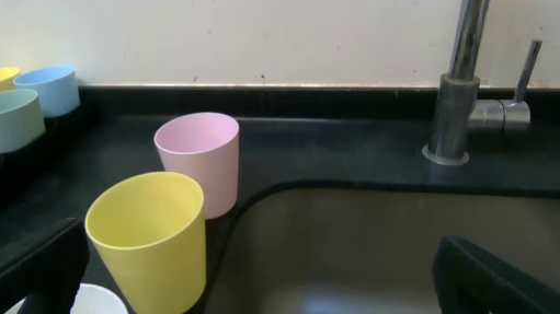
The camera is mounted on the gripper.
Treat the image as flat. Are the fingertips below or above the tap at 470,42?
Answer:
below
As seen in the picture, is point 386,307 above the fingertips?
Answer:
no
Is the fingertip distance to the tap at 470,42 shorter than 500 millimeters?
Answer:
yes
